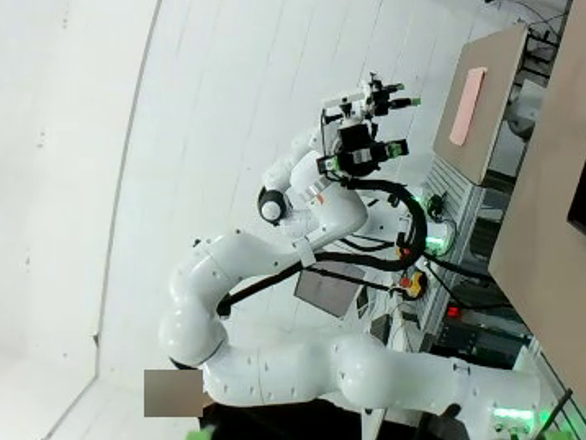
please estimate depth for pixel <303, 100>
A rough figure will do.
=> Approximately 139 in
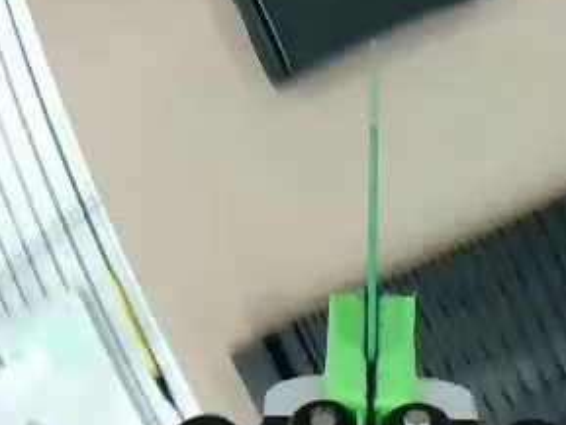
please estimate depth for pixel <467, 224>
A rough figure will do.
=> Approximately 21 in
